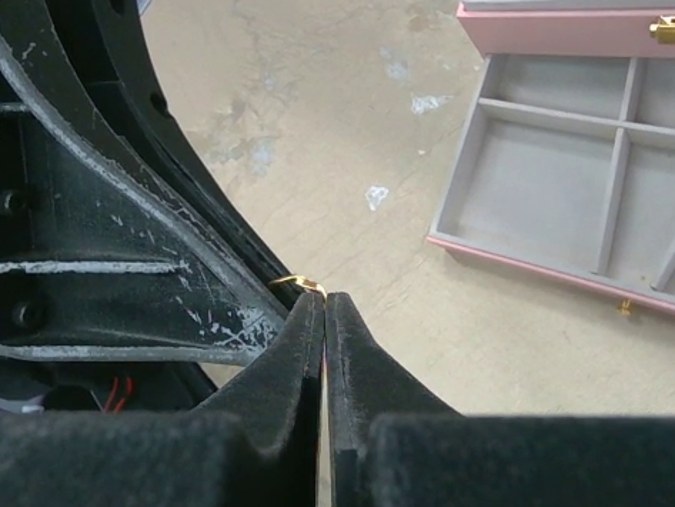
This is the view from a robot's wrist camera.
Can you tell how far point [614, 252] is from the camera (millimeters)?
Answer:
I'd say 329mm.
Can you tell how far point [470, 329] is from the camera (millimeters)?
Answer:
I'd say 366mm.
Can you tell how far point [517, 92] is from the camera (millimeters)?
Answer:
I'd say 371mm.
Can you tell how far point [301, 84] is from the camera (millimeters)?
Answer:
I'd say 471mm.
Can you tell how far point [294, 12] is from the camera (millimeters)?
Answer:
I'd say 490mm.
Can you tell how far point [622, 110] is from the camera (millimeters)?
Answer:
I'd say 318mm.
